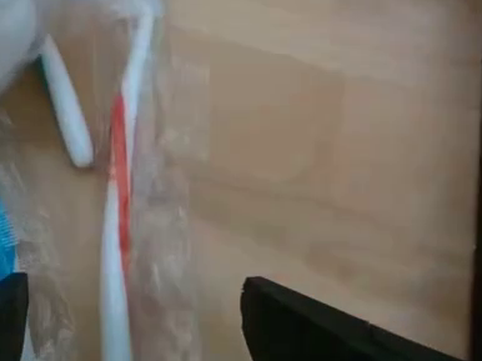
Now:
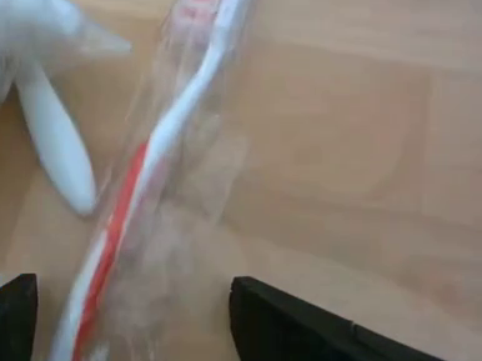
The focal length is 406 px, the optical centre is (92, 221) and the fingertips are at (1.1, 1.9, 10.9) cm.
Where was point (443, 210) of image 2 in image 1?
[348, 201]
